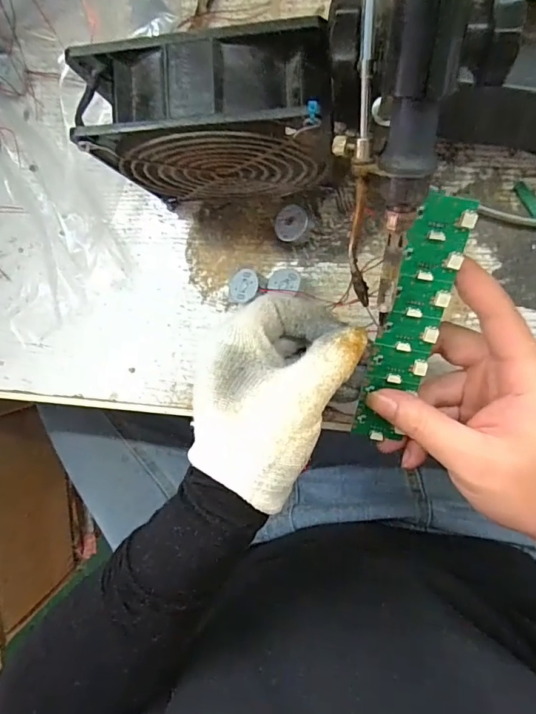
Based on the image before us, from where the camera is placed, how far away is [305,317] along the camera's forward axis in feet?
0.809

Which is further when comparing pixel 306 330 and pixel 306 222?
pixel 306 222

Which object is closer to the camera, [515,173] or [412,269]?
[412,269]

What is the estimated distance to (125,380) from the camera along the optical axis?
0.343 meters

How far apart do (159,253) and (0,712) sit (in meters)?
0.310

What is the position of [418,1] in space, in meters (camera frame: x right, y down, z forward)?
(0.050, -0.117, 0.152)

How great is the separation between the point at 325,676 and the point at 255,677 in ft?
0.147

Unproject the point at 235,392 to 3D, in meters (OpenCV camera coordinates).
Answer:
(-0.016, 0.017, 0.227)

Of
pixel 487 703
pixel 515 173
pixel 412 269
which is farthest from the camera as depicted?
pixel 515 173

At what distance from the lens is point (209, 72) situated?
0.657 feet

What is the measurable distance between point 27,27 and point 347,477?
45.5 centimetres

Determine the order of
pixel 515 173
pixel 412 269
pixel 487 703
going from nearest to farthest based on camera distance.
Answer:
pixel 412 269
pixel 487 703
pixel 515 173

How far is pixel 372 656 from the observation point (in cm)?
29.9

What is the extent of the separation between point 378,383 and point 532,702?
7.99 inches

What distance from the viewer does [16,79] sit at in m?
0.325

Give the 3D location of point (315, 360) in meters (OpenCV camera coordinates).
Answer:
(0.023, 0.002, 0.222)

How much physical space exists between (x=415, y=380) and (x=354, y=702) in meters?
0.190

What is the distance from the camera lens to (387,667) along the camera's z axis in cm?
28.8

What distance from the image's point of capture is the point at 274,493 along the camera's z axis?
229mm

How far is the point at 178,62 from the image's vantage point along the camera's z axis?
20.2 cm

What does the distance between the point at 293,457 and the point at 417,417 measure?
71 mm

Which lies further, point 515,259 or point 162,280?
point 162,280

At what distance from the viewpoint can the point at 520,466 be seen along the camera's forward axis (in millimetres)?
222
